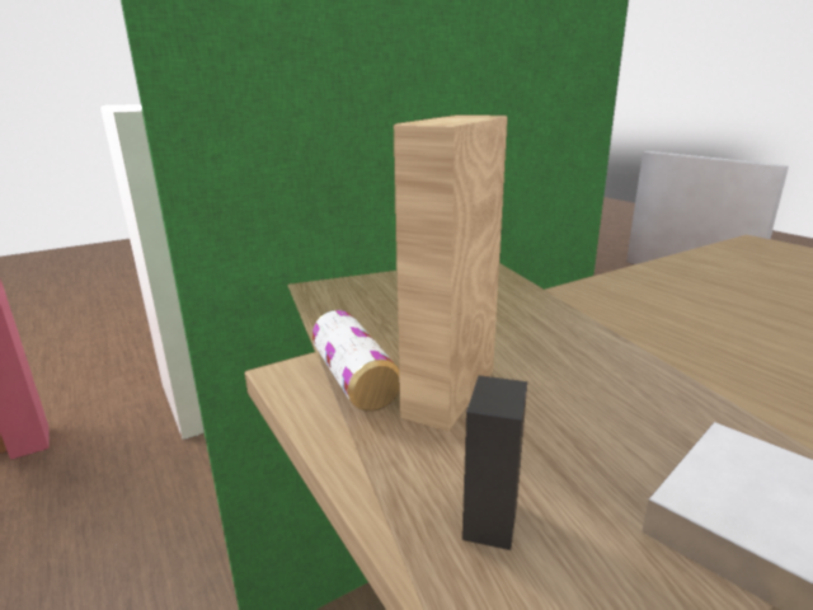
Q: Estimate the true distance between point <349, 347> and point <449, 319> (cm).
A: 12
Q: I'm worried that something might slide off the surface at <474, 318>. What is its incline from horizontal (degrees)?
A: 90
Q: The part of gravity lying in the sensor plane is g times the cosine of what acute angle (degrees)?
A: 23
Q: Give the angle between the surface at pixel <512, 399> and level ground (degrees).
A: 0
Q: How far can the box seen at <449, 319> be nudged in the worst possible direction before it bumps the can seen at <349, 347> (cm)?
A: 1
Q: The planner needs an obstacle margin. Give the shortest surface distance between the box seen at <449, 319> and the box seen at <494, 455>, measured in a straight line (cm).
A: 8
